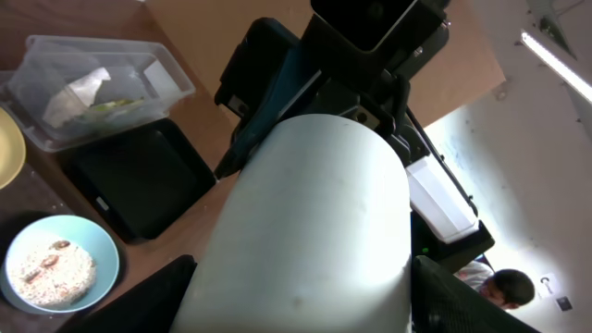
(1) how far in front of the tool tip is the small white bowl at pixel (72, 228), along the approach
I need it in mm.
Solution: 253 mm forward.
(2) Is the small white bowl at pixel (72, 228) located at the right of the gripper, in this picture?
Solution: no
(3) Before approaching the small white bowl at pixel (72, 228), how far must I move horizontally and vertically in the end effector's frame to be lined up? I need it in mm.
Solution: 305 mm left, then 179 mm down.
